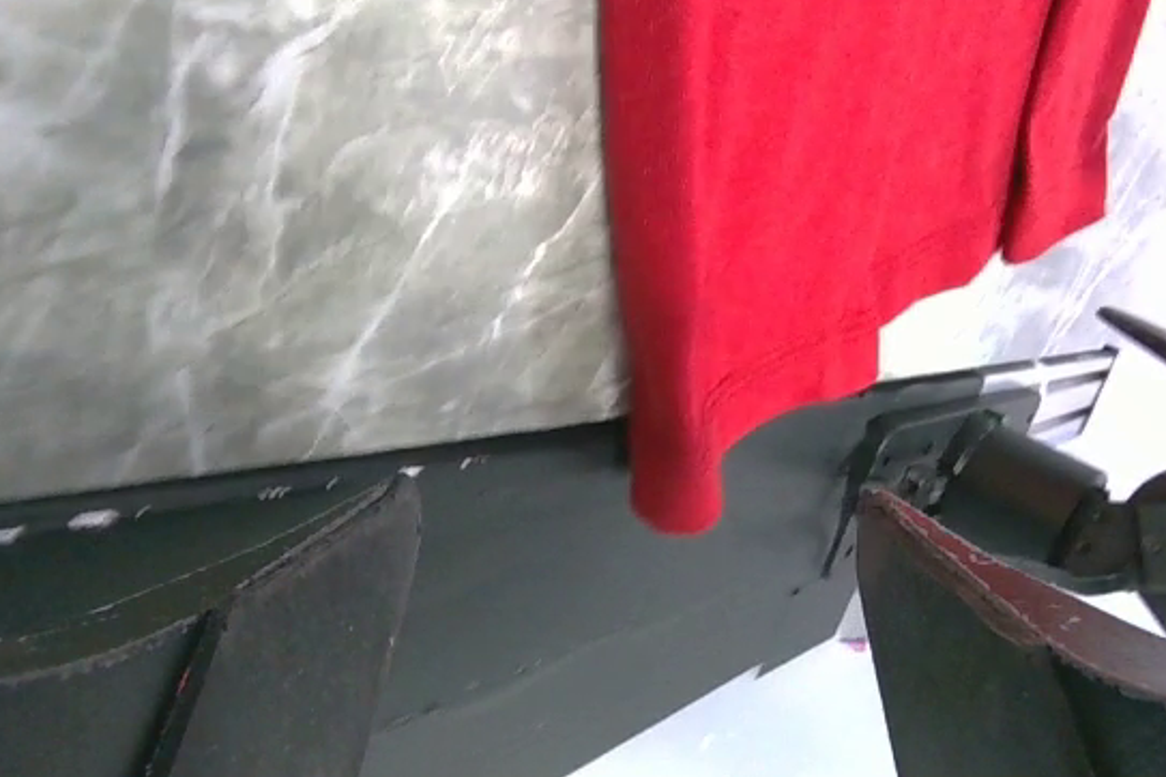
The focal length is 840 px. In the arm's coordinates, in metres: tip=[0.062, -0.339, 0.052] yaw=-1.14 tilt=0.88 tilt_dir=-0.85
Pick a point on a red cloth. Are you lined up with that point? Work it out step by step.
Red cloth: at (864, 76)
Where the gripper would land if lowered straight down: (487, 408)
Gap right in the picture ≈ 0.116 m
Gap up in the picture ≈ 0.042 m
Picture right, in the arm's axes = (cos(yaw), sin(yaw)) = (cos(-1.14), sin(-1.14)) = (0.418, -0.909)
Picture up, in the arm's axes = (-sin(yaw), cos(yaw)) = (0.909, 0.418)
Move = gap right × picture right + gap up × picture up = 0.116 × (0.418, -0.909) + 0.042 × (0.909, 0.418) = (0.087, -0.088) m
Goal = tip + move = (0.062, -0.339) + (0.087, -0.088) = (0.149, -0.427) m
Distance to move = √(0.087² + (-0.088)²) = 0.124 m
Lined up (within 0.02 m)? 0.124 ≥ 0.02, so no
